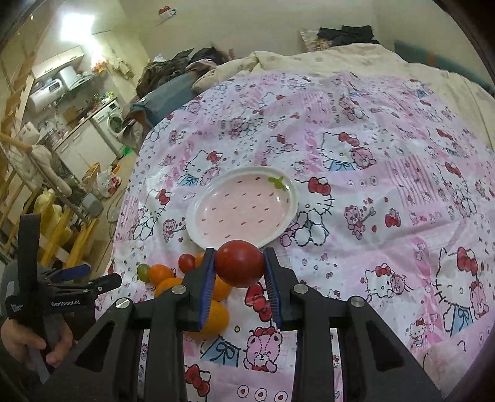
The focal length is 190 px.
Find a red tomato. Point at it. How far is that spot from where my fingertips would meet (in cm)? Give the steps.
Where the fingertips would meet: pixel (241, 258), depth ≈ 12.9 cm
Red tomato: pixel (239, 264), depth ≈ 9.5 cm
Ahead = object depth - fingertip depth = 9.5 - 12.9 = -3.4 cm
Right of the fingertips ≈ -0.1 cm
Down from the fingertips ≈ -0.6 cm
Total distance = sqrt(ahead^2 + right^2 + down^2) = sqrt((-3.4)^2 + (-0.1)^2 + (-0.6)^2) = 3.5 cm
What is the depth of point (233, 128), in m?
0.504
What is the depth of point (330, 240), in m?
0.248
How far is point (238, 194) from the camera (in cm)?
37.9
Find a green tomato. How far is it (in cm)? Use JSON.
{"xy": [143, 268], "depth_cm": 29.1}
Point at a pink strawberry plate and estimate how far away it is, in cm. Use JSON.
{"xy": [250, 204], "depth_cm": 35.1}
